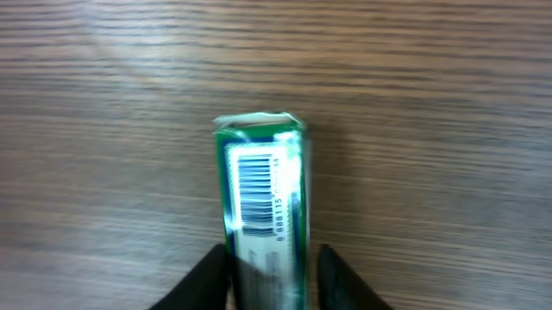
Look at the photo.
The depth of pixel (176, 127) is 11.5 cm.
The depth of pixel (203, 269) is 7.2 cm.
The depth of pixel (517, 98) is 9.7 cm.
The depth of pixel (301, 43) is 10.3 cm.
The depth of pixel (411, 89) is 10.1 cm.
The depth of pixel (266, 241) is 8.0 cm.
